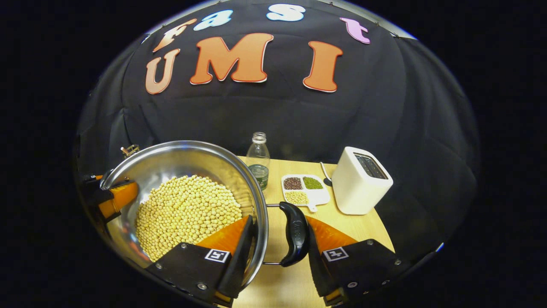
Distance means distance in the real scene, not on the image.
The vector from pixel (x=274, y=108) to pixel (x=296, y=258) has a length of 49.5 centimeters.
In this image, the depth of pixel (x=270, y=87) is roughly 41.9 centimeters.
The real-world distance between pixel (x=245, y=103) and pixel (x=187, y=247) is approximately 50.5 centimeters.
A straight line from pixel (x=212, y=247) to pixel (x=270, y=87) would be 51.4 centimeters long.
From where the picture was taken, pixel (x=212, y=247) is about 7.9 centimeters away.
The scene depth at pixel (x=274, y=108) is 46.6 centimeters.
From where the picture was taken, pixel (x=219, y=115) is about 48.2 centimeters away.
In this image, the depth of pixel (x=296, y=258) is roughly 9.2 centimeters.
